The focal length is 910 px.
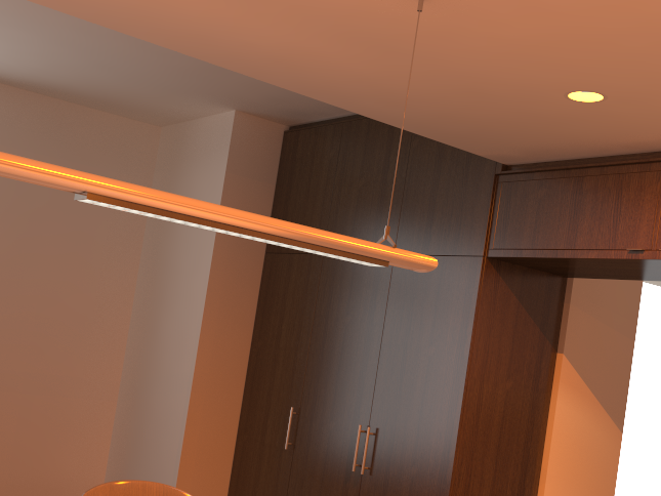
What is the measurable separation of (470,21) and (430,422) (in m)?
2.38

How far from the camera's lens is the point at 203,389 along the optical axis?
18.8ft

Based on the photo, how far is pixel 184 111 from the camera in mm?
6093

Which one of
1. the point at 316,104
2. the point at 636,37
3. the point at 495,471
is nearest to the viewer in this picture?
the point at 636,37

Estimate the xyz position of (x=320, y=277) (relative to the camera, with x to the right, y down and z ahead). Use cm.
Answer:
(-6, 18, 548)

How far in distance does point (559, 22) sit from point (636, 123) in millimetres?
1025

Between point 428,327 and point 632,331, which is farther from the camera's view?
point 632,331

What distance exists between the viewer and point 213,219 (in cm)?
215

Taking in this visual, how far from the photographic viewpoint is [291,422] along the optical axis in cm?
544

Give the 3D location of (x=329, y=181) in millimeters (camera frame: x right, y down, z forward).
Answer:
(-9, -402, 5584)

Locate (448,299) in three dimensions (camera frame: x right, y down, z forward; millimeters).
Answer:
(589, 261, 4600)

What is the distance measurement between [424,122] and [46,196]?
3286mm

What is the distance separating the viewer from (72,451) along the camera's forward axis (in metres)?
6.29

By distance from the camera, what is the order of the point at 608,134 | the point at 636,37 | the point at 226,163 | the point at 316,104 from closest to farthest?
the point at 636,37
the point at 608,134
the point at 316,104
the point at 226,163

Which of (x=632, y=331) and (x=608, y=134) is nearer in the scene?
(x=608, y=134)

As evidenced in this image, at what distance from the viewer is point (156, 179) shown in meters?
6.61

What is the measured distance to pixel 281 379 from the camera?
5.60m

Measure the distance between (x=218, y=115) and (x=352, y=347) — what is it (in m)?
1.91

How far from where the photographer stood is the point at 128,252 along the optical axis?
6.54 m

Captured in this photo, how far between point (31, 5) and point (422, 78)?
7.02ft

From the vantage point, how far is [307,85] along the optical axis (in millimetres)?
3619

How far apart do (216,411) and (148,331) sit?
2.88ft

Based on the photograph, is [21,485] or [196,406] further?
[21,485]
